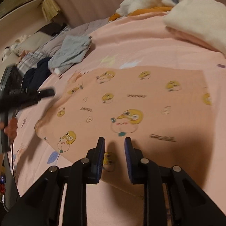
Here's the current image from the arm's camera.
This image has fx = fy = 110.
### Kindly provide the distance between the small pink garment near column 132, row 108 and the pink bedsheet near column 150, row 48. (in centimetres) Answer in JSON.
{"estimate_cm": 24.4}

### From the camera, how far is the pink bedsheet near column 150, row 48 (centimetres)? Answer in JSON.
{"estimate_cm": 28.1}

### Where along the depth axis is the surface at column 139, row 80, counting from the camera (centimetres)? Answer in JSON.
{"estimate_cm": 19.8}

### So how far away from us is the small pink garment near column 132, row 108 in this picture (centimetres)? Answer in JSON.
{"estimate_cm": 16.5}

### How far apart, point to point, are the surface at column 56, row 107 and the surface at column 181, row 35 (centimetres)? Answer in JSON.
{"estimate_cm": 46.0}

